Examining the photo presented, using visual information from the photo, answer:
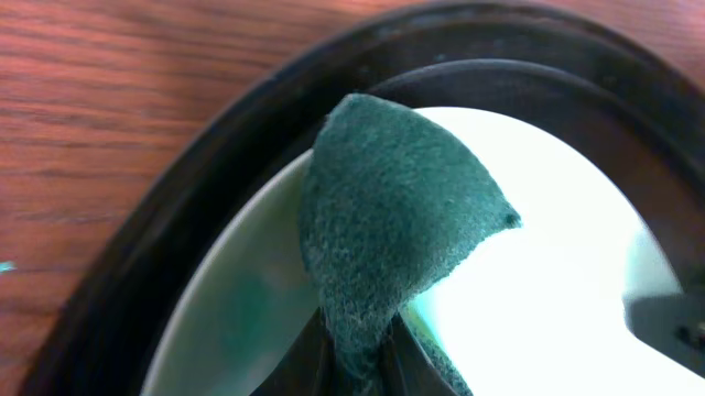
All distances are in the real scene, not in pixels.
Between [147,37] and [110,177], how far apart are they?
0.04 metres

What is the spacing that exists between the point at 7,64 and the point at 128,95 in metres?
0.03

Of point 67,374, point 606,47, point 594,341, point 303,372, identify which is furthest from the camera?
point 606,47

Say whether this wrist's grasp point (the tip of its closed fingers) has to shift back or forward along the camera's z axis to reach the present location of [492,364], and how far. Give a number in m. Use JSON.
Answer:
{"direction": "forward", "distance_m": 0.030}

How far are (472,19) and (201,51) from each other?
9.9 cm

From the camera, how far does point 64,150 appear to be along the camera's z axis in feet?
0.31

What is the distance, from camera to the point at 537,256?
0.14 m

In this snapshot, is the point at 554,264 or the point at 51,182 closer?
the point at 51,182

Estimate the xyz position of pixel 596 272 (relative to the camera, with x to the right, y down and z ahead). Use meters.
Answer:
(0.099, 0.030, 0.145)

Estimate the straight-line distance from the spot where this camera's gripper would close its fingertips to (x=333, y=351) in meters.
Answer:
0.02

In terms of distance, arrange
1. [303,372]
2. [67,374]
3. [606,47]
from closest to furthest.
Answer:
[303,372] → [67,374] → [606,47]

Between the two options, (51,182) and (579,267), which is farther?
(579,267)

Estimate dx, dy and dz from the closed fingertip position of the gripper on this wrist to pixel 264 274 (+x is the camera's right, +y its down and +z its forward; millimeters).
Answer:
(-25, -12, 8)

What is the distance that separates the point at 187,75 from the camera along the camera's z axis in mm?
110

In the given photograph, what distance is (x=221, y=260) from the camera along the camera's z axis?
99mm

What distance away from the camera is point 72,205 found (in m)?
0.09

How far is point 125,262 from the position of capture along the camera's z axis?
0.09m

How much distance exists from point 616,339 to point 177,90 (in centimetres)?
18.5

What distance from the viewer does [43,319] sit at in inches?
3.35

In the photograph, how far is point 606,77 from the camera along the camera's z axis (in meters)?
0.17

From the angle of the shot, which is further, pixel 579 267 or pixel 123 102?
pixel 579 267

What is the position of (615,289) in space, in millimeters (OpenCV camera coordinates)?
(107, 38, 146)

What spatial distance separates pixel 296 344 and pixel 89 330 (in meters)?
0.06

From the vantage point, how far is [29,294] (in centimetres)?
8.5

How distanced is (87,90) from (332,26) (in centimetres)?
8.2

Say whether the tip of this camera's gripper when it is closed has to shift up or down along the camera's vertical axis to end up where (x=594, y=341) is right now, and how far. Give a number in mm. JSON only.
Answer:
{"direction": "down", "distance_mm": 23}

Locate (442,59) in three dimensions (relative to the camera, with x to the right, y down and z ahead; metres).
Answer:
(0.033, -0.053, 0.136)
